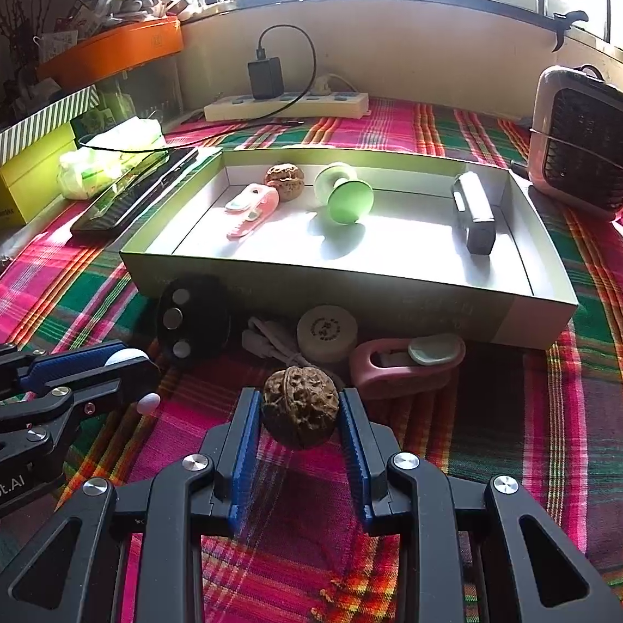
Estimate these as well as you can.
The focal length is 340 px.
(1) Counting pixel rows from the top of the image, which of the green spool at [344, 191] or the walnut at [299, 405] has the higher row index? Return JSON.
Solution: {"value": "the walnut"}
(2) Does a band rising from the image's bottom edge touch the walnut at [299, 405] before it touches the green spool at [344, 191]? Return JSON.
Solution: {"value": "yes"}
